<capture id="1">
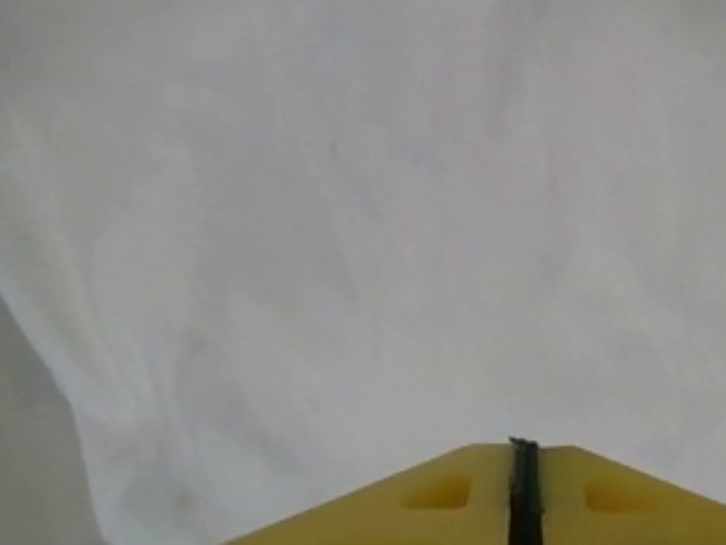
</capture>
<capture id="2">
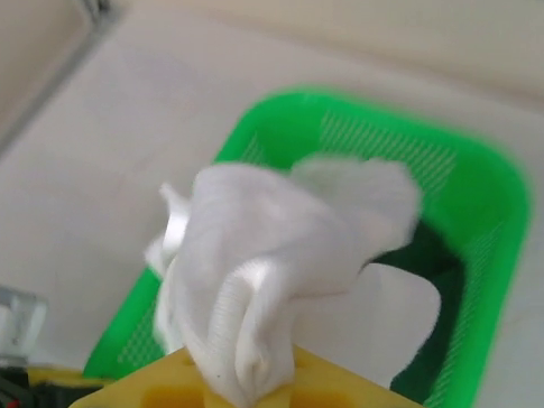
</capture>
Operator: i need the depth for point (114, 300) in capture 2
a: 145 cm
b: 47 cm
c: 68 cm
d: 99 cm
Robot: b: 47 cm
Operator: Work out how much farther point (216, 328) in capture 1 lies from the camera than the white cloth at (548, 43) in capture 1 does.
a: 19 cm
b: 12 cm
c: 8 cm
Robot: b: 12 cm
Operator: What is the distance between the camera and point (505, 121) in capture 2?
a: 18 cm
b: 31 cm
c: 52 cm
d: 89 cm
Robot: c: 52 cm
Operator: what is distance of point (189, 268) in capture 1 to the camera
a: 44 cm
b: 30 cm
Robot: b: 30 cm
